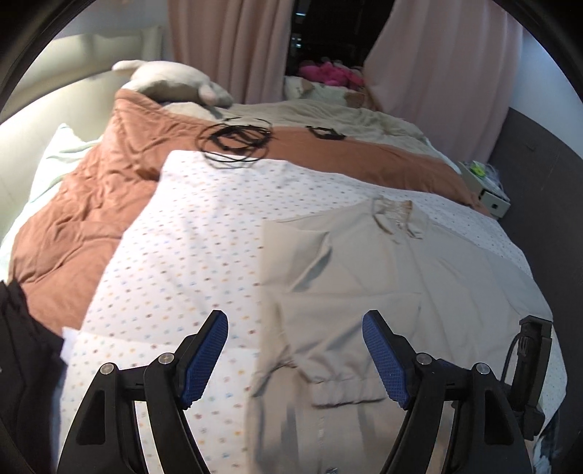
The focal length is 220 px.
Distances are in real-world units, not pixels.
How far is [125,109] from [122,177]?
0.220 m

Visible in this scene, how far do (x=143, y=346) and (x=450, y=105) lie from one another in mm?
1851

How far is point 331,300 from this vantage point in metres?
0.323

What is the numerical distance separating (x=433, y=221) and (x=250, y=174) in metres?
0.511

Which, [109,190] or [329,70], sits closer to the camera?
[109,190]

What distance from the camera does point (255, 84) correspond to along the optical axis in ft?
3.329

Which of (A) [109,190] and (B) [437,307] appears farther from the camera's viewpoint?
(A) [109,190]

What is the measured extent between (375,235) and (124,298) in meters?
0.501

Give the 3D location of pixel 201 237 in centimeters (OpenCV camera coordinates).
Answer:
(-17.5, -3.0, 40.6)

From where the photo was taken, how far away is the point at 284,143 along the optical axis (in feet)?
1.959

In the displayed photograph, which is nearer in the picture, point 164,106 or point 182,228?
point 182,228

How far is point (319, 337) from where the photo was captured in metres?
0.287

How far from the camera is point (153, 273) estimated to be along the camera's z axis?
1.090ft

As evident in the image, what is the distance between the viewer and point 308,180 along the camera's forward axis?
555 mm

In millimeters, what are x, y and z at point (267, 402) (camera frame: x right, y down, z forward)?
(-31, 181, 228)

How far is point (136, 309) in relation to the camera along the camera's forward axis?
0.926 ft

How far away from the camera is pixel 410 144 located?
790 millimetres

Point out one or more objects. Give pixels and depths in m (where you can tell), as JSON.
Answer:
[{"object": "dark garment", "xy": [22, 350]}, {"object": "beige zip jacket", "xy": [430, 277], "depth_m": 0.389}, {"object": "white dotted sheet", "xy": [190, 241], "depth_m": 0.391}, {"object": "plush toy", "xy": [171, 82], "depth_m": 0.515}, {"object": "rust-brown quilt", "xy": [91, 204]}]
